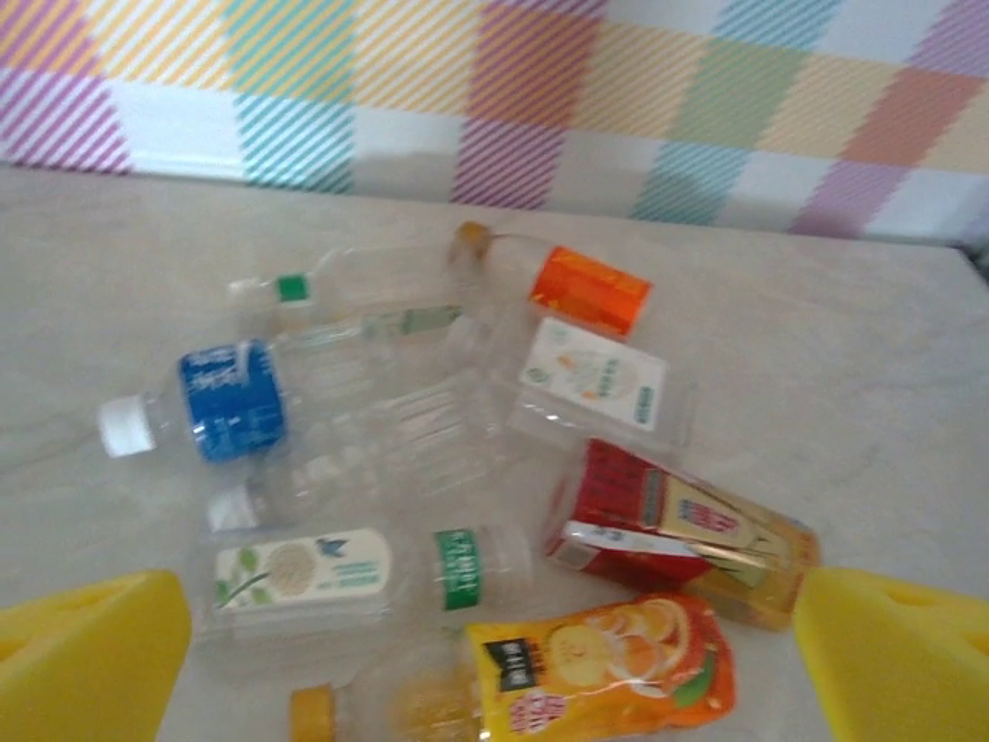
### If the blue-labelled bottle at column 232, row 401 is tapped gently on its left side as the camera sees it, so it shifts a bit, are the red pack and the blue-labelled bottle at column 232, row 401 further apart or closer together afterwards?
Closer together

### If the red pack and the blue-labelled bottle at column 232, row 401 swapped places, would the red pack end up farther right in the picture?
No

### If this photo were flipped top-to-bottom, which side of the green-and-white labelled bottle at column 342, row 572 would the orange-juice bottle at column 603, row 673 be on: right or left?
Right

